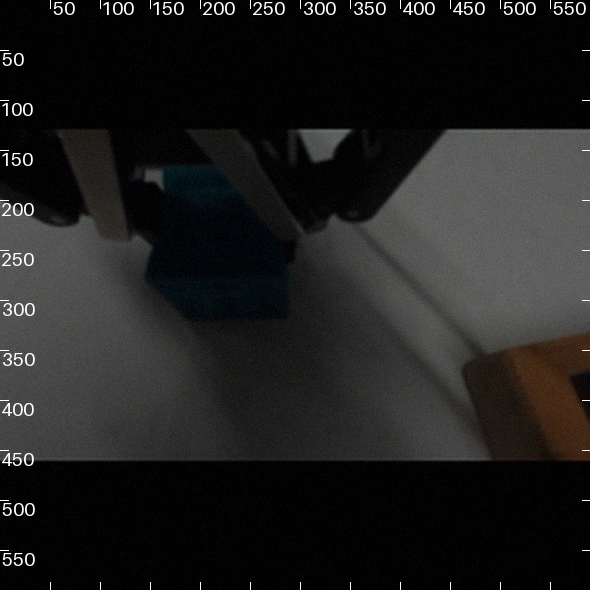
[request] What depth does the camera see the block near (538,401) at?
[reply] About 0.120m from the camera.
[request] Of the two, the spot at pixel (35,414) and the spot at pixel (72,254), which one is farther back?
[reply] That would be the spot at pixel (72,254).
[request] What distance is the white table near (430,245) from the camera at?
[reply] Roughly 0.185m.
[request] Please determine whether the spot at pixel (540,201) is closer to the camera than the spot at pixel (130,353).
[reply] no
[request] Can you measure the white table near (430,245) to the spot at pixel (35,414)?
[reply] Just about 0.221m.
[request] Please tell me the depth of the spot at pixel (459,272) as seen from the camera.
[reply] It's roughly 0.179m from the lens.
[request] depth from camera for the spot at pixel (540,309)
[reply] 0.172m from the camera.
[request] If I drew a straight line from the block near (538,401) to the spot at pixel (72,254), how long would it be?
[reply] That's roughly 0.235m.
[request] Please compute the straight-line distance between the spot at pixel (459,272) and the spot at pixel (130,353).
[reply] Straight line: 0.182m.
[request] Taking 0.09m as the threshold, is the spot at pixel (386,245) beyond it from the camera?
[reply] yes
